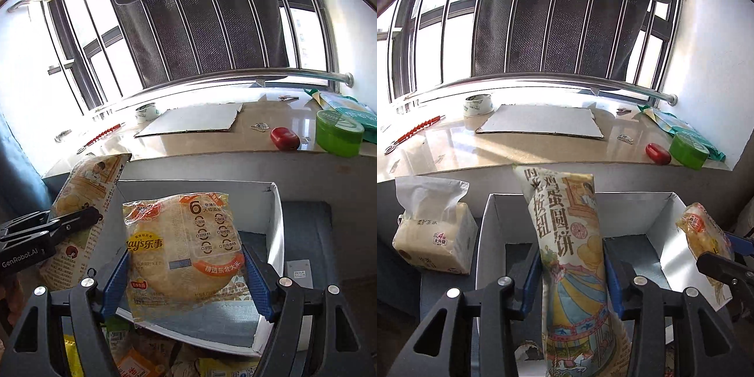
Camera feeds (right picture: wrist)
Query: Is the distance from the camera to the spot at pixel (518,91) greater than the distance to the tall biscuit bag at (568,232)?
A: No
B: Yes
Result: B
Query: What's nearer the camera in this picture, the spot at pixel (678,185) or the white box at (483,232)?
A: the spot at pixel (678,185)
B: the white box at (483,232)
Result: B
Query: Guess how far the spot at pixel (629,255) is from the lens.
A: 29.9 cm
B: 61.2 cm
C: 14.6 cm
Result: A
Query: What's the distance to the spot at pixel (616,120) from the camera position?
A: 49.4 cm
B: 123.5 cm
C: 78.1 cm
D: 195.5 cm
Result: A
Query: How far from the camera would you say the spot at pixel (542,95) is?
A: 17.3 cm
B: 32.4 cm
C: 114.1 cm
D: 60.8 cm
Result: D
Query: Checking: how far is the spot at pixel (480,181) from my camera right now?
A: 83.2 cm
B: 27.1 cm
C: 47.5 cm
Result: B
